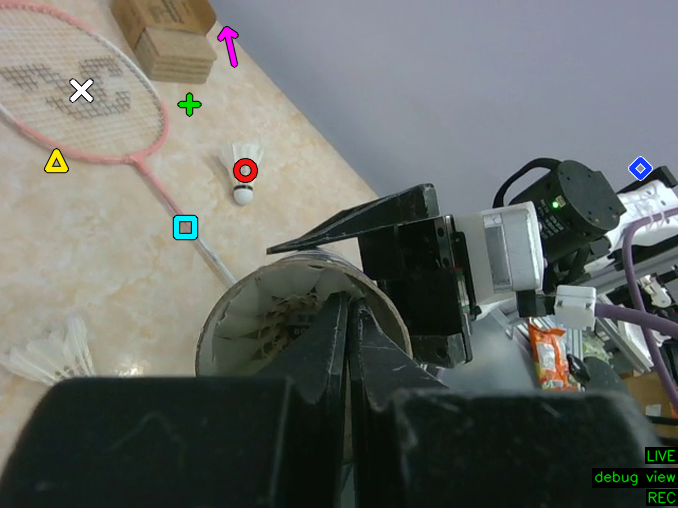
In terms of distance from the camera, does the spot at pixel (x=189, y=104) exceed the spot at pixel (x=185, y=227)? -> yep
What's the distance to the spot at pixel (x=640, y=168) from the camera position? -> 26.4 inches
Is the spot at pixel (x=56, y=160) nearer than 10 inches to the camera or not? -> nope
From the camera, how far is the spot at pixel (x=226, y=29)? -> 32.1 inches
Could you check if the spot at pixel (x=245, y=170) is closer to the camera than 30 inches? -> yep
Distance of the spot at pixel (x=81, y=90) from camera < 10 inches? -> nope
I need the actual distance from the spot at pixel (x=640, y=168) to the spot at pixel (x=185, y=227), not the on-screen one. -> 27.9 inches
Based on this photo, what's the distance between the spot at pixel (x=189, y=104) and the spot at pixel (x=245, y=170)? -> 5.9 inches
